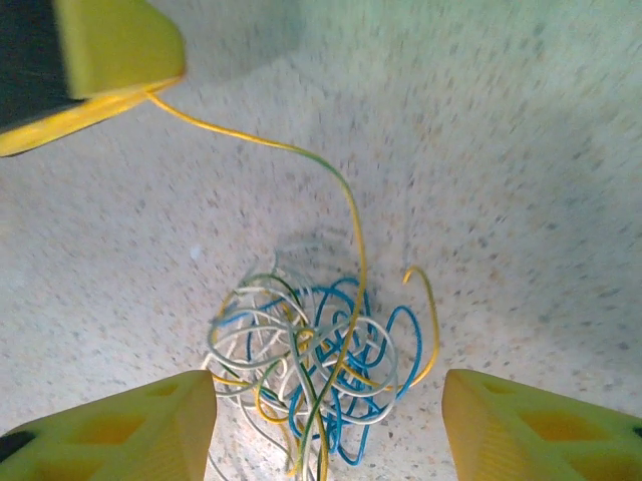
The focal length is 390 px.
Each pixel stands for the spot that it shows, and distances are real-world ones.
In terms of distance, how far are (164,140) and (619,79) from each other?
26.3 centimetres

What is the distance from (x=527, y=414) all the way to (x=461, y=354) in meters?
0.10

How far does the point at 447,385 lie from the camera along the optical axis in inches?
3.59

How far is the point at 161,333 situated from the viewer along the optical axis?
244mm

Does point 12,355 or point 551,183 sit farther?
point 12,355

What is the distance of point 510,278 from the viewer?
169mm

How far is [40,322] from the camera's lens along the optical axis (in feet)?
0.97

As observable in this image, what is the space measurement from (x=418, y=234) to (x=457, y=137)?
5.1cm

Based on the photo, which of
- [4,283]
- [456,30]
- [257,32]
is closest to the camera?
[456,30]

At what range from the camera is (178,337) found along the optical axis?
0.24 meters

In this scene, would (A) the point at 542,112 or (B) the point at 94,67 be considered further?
(A) the point at 542,112

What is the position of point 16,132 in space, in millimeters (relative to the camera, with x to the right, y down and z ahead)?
(-73, -27, 92)

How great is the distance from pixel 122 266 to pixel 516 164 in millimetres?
249

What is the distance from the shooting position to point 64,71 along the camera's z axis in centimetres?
9.2

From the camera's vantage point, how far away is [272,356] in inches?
8.19

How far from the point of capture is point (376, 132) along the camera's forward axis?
0.685 feet

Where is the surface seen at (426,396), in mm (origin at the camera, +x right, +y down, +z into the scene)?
(46, 68, 174)
